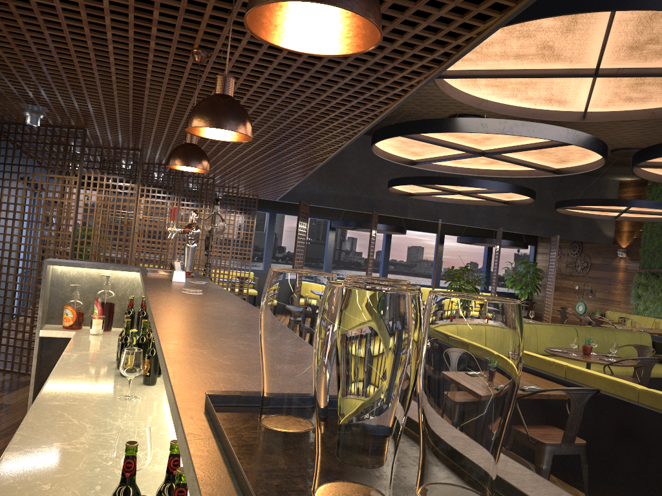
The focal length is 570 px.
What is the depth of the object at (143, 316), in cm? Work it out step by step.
Endpoints: (144, 297), (138, 332)
Real size ≈ 24.3 cm
Apparent size = √((144 − 138)² + (332 − 297)²) = 36 px
Distance from the camera = focal length × real size / apparent size = 570 × 24.3 / 36 = 384.8 cm
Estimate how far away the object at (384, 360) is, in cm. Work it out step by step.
Endpoints: (384, 279), (366, 468)
Real size ≈ 22.6 cm
Apparent size = √((384 − 366)² + (468 − 279)²) = 190 px
Distance from the camera = focal length × real size / apparent size = 570 × 22.6 / 190 = 67.8 cm
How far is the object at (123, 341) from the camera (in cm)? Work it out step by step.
Endpoints: (129, 317), (117, 366)
Real size ≈ 27.3 cm
Apparent size = √((129 − 117)² + (366 − 317)²) = 50 px
Distance from the camera = focal length × real size / apparent size = 570 × 27.3 / 50 = 311.2 cm
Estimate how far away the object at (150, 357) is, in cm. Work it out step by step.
Endpoints: (153, 335), (150, 385)
Real size ≈ 23.5 cm
Apparent size = √((153 − 150)² + (385 − 335)²) = 50 px
Distance from the camera = focal length × real size / apparent size = 570 × 23.5 / 50 = 267.9 cm
